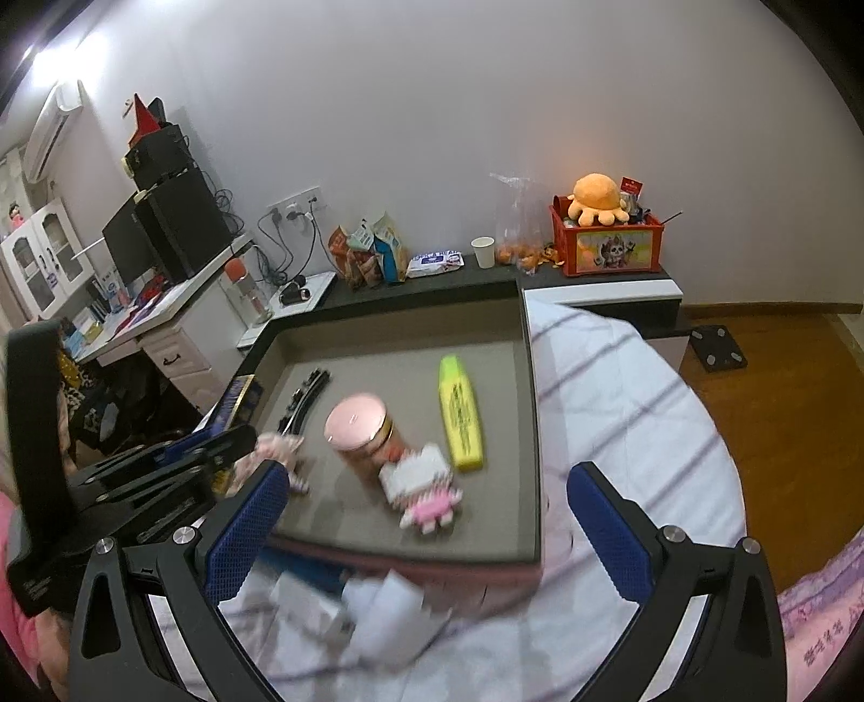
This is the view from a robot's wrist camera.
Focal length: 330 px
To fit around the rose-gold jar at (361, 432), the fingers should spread 5.4 cm.
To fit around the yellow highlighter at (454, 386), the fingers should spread 2.7 cm.
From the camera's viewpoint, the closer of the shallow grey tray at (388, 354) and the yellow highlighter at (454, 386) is the yellow highlighter.
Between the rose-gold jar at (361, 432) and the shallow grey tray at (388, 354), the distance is 14.7 cm.
